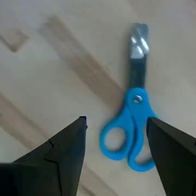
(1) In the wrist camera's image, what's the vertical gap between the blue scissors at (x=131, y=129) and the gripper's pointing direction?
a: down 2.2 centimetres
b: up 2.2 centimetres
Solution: a
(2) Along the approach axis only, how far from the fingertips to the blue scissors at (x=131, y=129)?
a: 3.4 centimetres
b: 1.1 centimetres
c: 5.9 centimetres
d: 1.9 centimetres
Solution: a
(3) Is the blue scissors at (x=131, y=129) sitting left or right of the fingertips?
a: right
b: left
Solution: a
